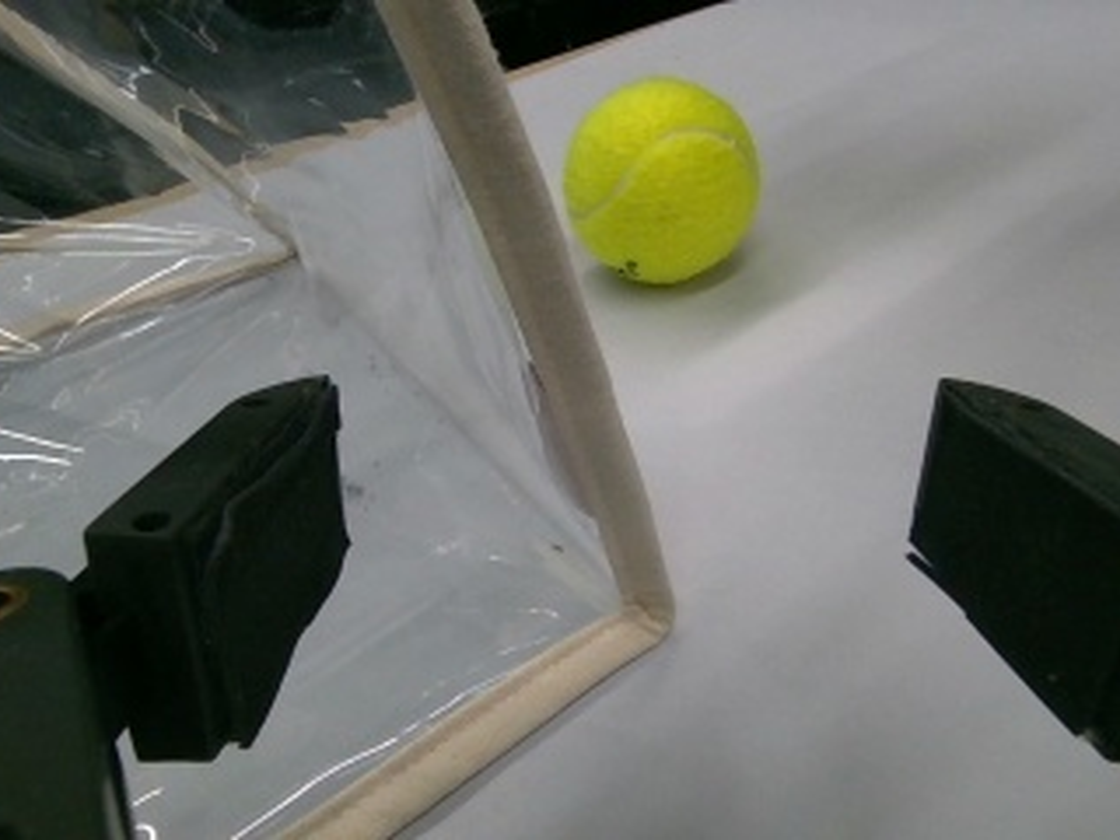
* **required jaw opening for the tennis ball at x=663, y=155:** 63 millimetres
